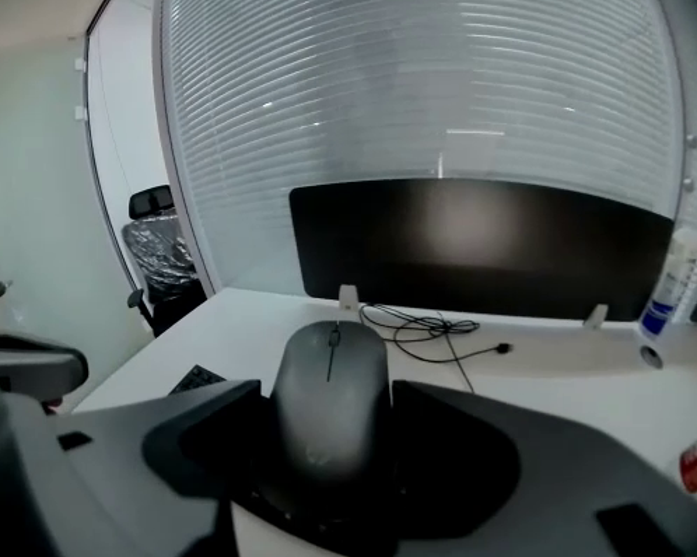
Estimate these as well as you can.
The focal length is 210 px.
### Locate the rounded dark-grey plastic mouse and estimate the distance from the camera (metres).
(331,413), 0.081 meters

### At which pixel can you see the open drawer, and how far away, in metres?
No open drawer in view, so I can't say.

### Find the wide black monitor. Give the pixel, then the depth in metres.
(484,238), 0.313 meters

